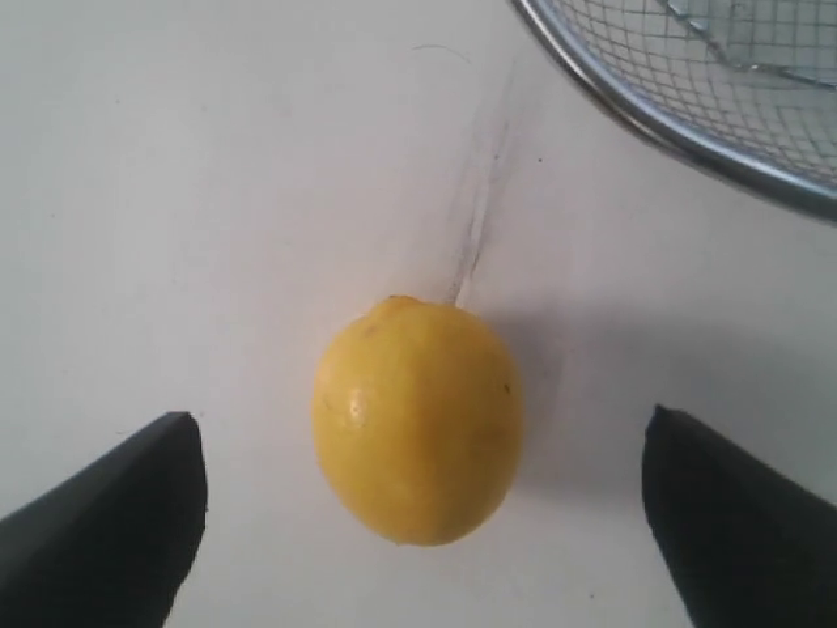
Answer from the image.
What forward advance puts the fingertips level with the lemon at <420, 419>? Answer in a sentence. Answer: Measured along the approach axis, the fingertips are short of the lemon at <420, 419> by 0.028m.
